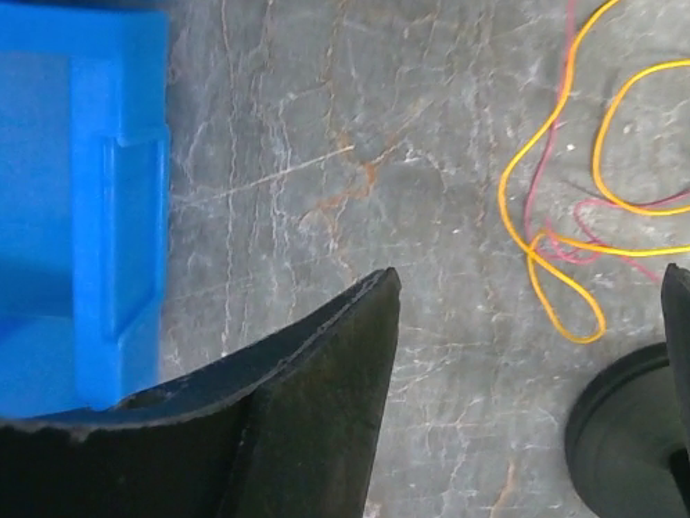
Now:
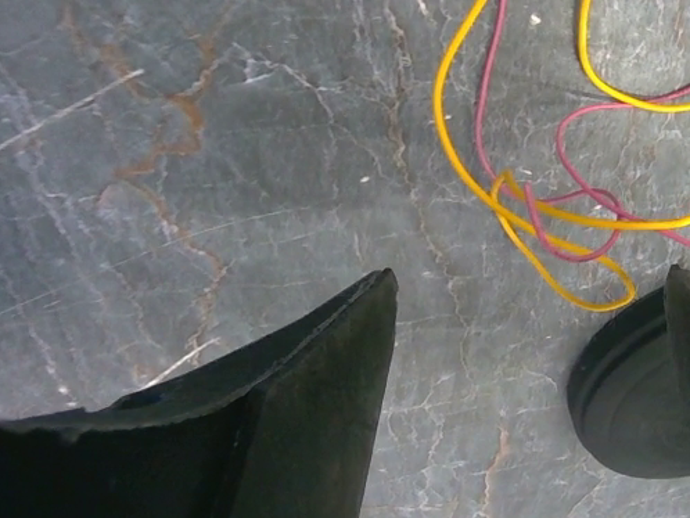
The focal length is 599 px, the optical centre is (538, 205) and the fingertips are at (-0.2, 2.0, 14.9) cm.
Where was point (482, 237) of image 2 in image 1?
[520, 284]
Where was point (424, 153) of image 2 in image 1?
[494, 219]
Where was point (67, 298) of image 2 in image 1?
[256, 283]
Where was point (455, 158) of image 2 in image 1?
[513, 221]
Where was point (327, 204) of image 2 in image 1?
[429, 244]
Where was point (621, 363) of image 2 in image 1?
[606, 400]
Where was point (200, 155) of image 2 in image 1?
[366, 200]
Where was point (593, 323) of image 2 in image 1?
[589, 371]
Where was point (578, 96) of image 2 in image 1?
[591, 196]
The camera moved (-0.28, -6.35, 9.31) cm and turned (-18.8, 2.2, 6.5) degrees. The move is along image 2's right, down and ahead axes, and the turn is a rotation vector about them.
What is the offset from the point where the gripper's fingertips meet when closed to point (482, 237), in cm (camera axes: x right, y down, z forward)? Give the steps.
Same point in image 1: (520, 284)
Lens distortion: small
With the camera's turn undone = (520, 284) rotated by (18.8, -2.2, -6.5) degrees = (494, 89)
Shift in y = 89 - 237 = -148 px
Pixels from centre = 89 - 205 = -116 px
Depth = (focal length × move down - pixels from centre × move ahead) / shift = (599 × (-6.35) - (-116) × 9.31) / (-148) = (-3803.65 - (-1079.96)) / (-148) = -2723.69 / (-148) = 18.4 cm
Right of the camera = (x - centre x) × depth / focal length = (482 - 538) × 18.4 / 599 = -1.7 cm
Down from the camera = (y - centre y) × depth / focal length = (237 - 205) × 18.4 / 599 = 1.0 cm
Offset = (right, down, depth) - fingertips = (-1.7, 1.0, 18.4) - (-0.2, 2.0, 14.9) = (-1.5, -1.0, 3.5) cm
Between the fingers? no
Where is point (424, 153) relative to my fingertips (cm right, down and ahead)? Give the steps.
Same point in image 1: (494, 219)
Lens distortion: small
With the camera's turn undone = (494, 219) rotated by (18.8, -2.2, -6.5) degrees = (458, 23)
Shift in y = 23 - 153 = -130 px
Pixels from centre = 23 - 205 = -182 px
Depth = (focal length × move down - pixels from centre × move ahead) / shift = (599 × (-6.35) - (-182) × 9.31) / (-130) = (-3803.65 - (-1694.42)) / (-130) = -2109.23 / (-130) = 16.2 cm
Right of the camera = (x - centre x) × depth / focal length = (424 - 538) × 16.2 / 599 = -3.1 cm
Down from the camera = (y - centre y) × depth / focal length = (153 - 205) × 16.2 / 599 = -1.4 cm
Offset = (right, down, depth) - fingertips = (-3.1, -1.4, 16.2) - (-0.2, 2.0, 14.9) = (-2.9, -3.4, 1.3) cm
Between the fingers? no
